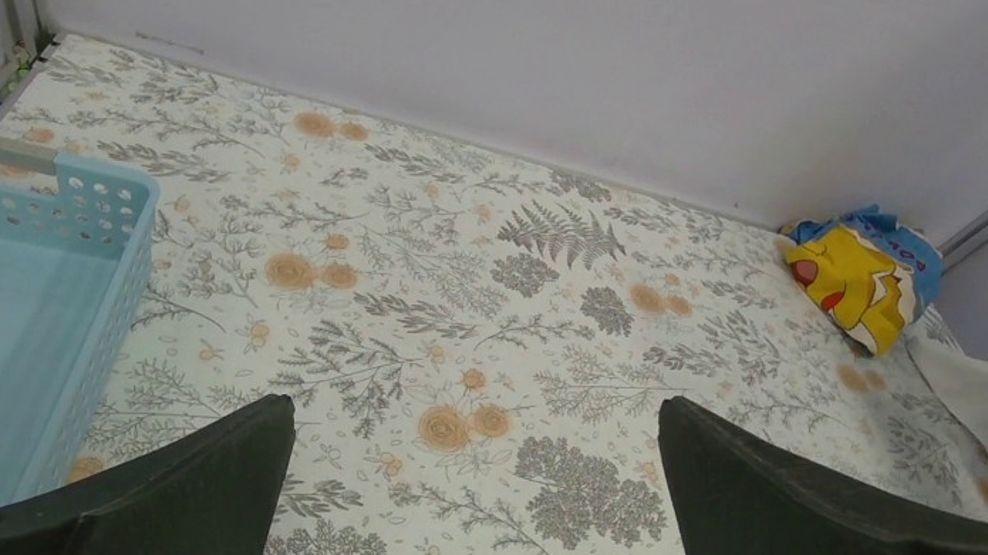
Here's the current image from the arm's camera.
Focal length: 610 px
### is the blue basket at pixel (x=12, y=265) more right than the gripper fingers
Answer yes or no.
no

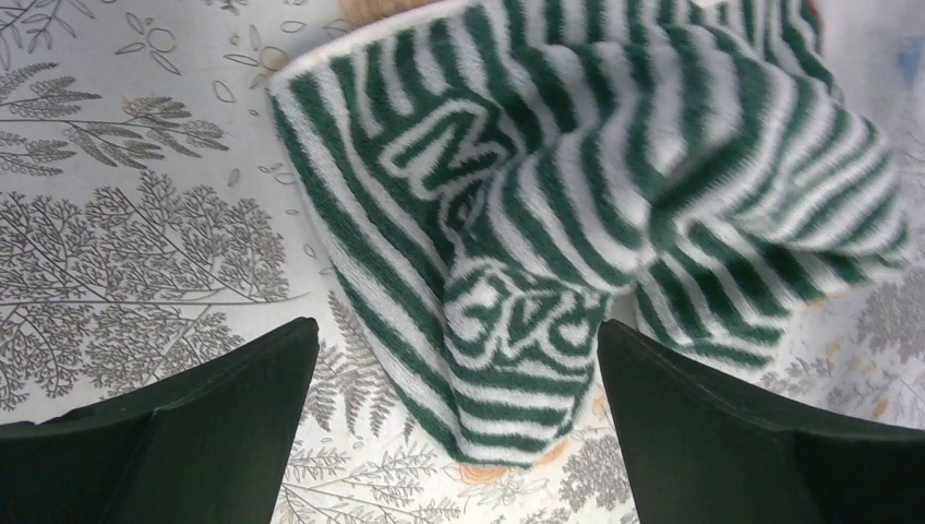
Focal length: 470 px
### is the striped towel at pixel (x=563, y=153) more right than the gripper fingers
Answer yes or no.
yes

